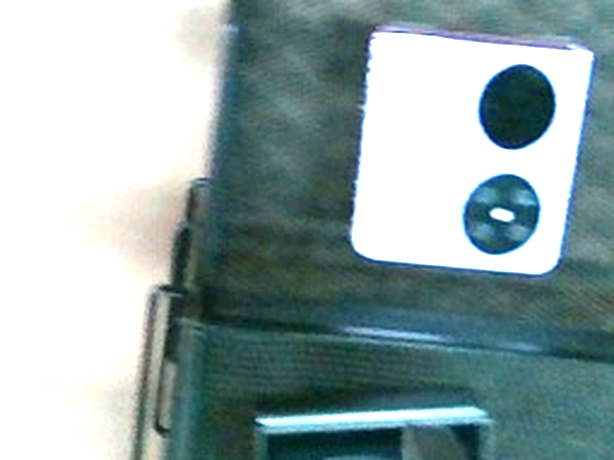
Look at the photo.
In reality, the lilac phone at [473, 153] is 3.0 inches wide.
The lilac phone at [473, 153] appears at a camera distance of 13.1 inches.
